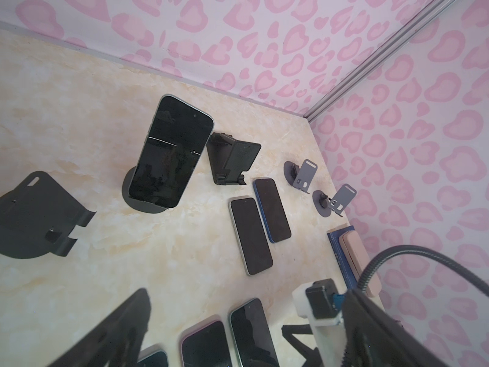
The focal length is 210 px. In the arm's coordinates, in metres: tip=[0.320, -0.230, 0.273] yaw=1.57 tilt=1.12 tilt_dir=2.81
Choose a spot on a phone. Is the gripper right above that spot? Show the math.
Phone: pixel (171, 152)
Going straight down, the gripper lands at: (132, 314)
Error right in the image: about -0.018 m (as if seen from straight overhead; perspective puts the point's pixel right of the landing spot)
Error up in the image: about 0.173 m
Image right, in the arm's axes = (cos(yaw), sin(yaw)) = (cos(1.57), sin(1.57)) = (0.001, 1.000)
Image up, in the arm's axes = (-sin(yaw), cos(yaw)) = (-1.000, 0.001)
Move = error right * image right + error up * image up = -0.018 * (0.001, 1.000) + 0.173 * (-1.000, 0.001) = (-0.173, -0.018) m
Target = tip + move = (0.320, -0.230) + (-0.173, -0.018) = (0.147, -0.248) m
Length of the move = sqrt((-0.173)^2 + (-0.018)^2) = 0.174 m
Lined up (within 0.02 m)? 0.174 >= 0.02, so no
